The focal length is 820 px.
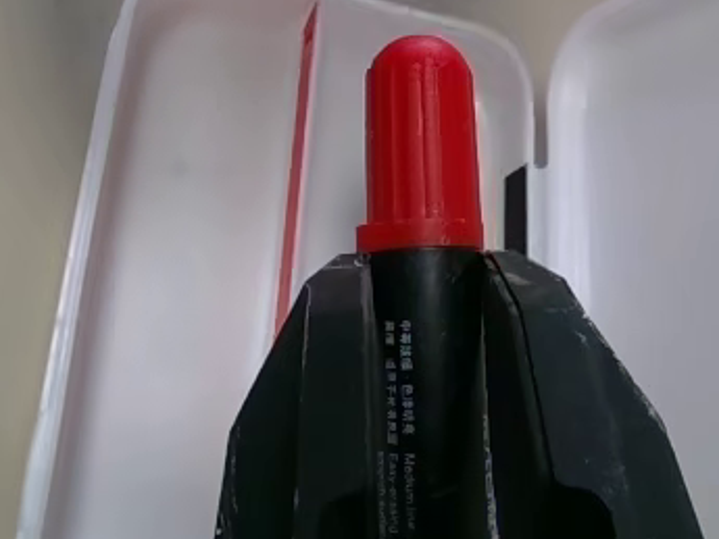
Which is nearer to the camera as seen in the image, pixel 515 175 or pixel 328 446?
pixel 328 446

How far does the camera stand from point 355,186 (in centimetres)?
15.9

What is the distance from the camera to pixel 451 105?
4.83 inches

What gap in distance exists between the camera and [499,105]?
0.170 meters

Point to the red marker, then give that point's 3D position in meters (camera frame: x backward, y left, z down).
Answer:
(422, 150), at (-0.120, -0.009, -0.017)

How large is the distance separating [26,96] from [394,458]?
95 millimetres

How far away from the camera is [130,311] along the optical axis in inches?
5.58

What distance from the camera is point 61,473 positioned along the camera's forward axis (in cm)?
13.2

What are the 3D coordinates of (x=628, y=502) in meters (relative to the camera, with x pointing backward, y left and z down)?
(-0.076, -0.025, 0.021)

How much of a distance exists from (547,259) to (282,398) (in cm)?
7.6

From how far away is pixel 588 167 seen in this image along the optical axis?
153mm

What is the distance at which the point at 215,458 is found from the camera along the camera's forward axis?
139 mm

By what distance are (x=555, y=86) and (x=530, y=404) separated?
9.3 centimetres

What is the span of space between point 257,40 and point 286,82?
0.011 m

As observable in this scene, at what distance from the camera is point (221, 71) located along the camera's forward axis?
158 mm

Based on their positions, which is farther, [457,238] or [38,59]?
[38,59]

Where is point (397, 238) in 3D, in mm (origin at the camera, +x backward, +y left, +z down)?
(-116, -5, -4)
